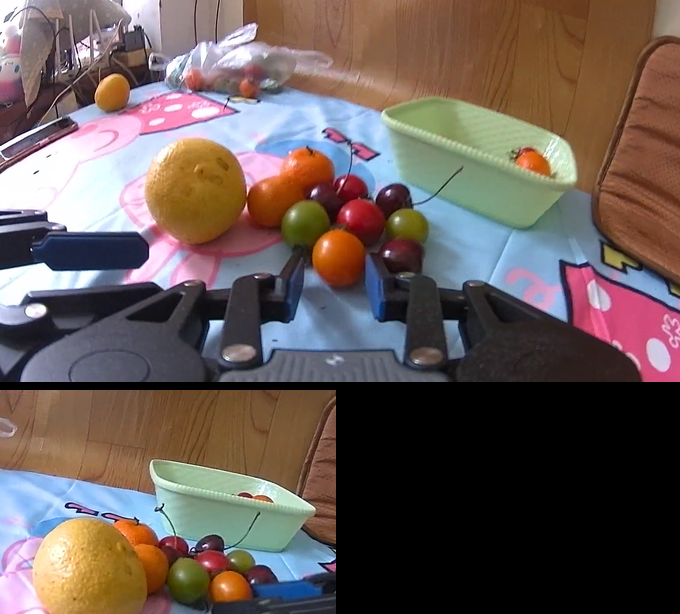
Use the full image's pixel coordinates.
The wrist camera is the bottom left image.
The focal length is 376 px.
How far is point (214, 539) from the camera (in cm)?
31.7
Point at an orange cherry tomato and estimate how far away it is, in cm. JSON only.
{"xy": [231, 586], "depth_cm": 24.6}
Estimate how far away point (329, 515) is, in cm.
58.2
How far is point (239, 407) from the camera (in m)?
0.53
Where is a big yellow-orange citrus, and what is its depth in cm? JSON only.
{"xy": [88, 574], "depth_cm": 17.5}
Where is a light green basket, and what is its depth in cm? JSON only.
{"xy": [228, 504], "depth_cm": 35.2}
